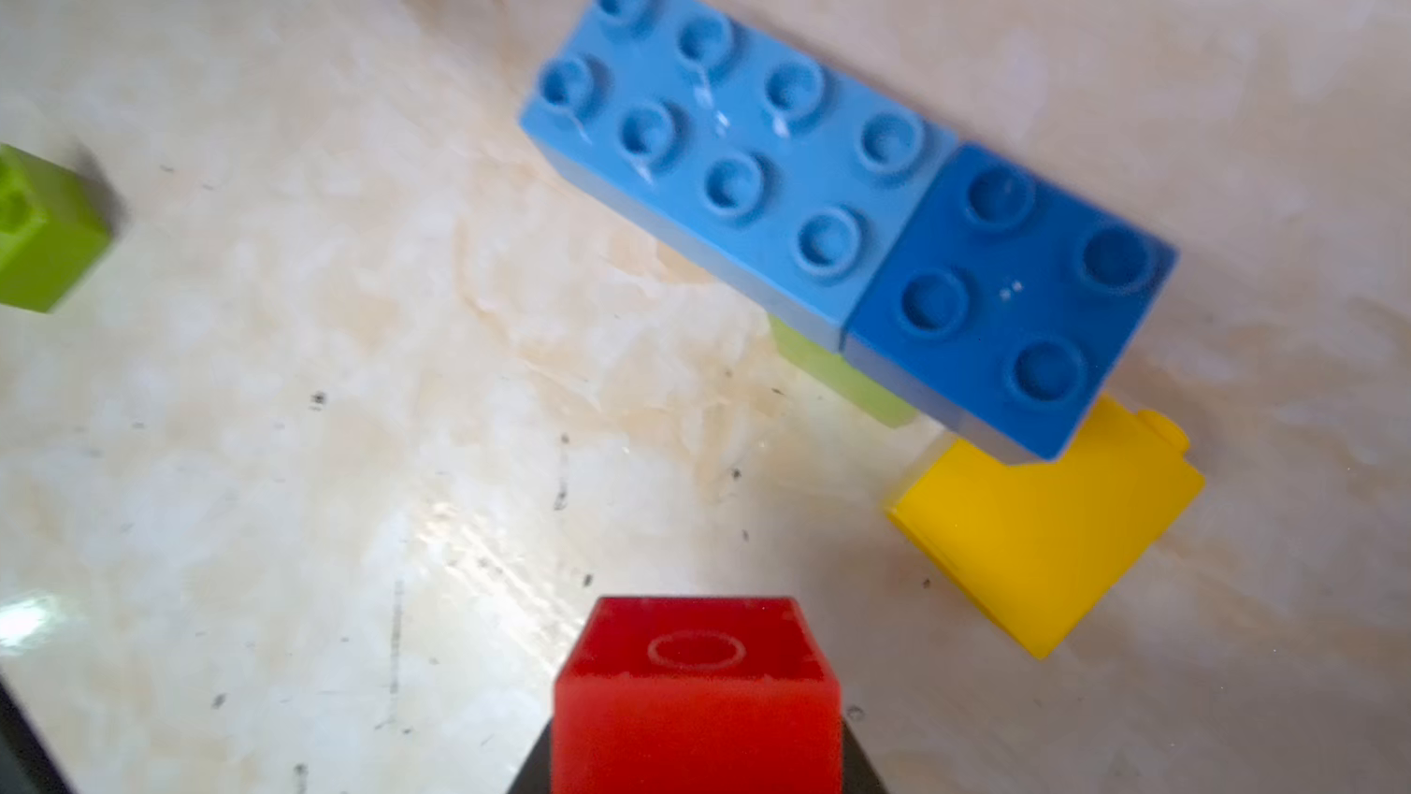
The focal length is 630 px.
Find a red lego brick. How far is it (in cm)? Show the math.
Pixel: (697, 730)
Edges: (551, 783), (840, 784)
Apparent size = √((840 - 551)² + (784 - 783)²) = 289 px
True size ≈ 3.2 cm
Distance from the camera = focal length × true size / apparent size = 630 × 3.2 / 289 = 7.0 cm
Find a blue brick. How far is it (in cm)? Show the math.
Pixel: (703, 126)
Edges: (558, 56), (893, 242)
Apparent size = √((893 - 558)² + (242 - 56)²) = 383 px
True size ≈ 6.0 cm
Distance from the camera = focal length × true size / apparent size = 630 × 6.0 / 383 = 9.9 cm
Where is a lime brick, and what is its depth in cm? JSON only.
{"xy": [18, 224], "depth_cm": 17.6}
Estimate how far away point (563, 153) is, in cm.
10.4
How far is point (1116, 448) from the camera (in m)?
0.105
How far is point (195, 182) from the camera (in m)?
0.191
